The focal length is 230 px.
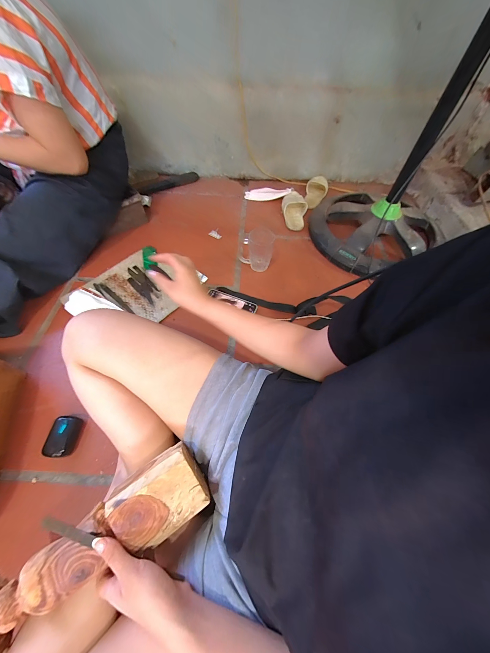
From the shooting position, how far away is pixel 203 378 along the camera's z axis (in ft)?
1.292

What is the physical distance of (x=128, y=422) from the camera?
382 millimetres

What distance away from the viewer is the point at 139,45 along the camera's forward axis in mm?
772

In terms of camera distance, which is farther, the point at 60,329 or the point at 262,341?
the point at 60,329

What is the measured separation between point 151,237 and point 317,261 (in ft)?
1.976

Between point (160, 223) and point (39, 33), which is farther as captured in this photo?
point (160, 223)

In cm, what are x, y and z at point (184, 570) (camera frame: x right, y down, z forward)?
(-8.0, 32.2, 30.4)

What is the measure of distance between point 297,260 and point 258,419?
1.993 ft

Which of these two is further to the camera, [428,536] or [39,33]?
[39,33]

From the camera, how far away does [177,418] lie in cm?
38.4

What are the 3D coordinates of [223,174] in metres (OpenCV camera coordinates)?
(-0.101, -0.715, 1.085)

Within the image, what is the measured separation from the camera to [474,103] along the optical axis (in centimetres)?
92.2

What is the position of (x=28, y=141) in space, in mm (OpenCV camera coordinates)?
(-487, -418, 519)

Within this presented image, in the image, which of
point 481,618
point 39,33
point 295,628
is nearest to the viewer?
point 481,618

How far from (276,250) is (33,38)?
2.323 feet

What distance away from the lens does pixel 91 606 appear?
0.308 metres

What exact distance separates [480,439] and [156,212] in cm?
104.9

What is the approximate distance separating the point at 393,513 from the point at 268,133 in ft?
3.757

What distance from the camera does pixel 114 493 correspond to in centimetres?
32.9

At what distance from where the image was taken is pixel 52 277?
70.1 cm

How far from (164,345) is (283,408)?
22.2 cm

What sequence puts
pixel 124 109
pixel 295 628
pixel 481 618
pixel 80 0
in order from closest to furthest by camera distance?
pixel 481 618 < pixel 295 628 < pixel 80 0 < pixel 124 109

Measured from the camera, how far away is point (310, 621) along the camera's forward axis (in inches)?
8.11
